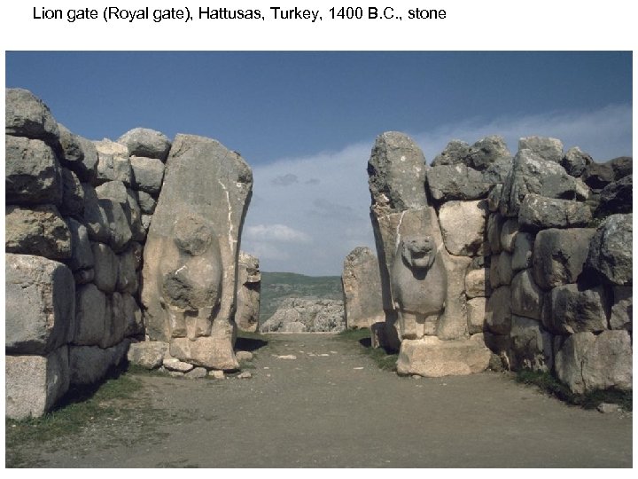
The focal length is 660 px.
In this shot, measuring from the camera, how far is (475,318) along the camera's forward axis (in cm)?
863

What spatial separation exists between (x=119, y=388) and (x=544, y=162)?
17.4 feet

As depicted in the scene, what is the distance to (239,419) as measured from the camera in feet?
19.3

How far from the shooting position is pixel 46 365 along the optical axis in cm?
536

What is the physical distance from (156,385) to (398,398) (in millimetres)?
2708

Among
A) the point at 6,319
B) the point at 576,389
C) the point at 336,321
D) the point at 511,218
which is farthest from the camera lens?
the point at 336,321

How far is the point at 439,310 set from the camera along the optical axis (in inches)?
331

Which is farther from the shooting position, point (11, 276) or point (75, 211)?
point (75, 211)

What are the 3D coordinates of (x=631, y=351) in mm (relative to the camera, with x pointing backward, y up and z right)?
(-5695, -969, 2701)

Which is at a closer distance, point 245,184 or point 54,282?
point 54,282

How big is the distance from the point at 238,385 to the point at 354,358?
8.70 ft

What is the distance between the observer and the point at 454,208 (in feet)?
28.7

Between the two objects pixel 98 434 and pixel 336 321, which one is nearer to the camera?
pixel 98 434

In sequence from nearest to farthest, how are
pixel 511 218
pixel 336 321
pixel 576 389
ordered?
pixel 576 389
pixel 511 218
pixel 336 321

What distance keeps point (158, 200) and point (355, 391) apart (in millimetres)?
3801

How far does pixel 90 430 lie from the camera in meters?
5.26

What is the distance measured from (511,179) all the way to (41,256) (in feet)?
17.1

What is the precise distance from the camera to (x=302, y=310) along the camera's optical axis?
17531mm

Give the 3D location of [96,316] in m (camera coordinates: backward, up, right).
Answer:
(-7.01, -0.82, -2.37)

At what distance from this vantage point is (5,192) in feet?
17.8

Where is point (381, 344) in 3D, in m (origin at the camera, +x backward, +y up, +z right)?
(-10.45, -1.67, 0.99)

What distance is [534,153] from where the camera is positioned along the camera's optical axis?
7.78 meters

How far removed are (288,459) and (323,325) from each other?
1235 centimetres
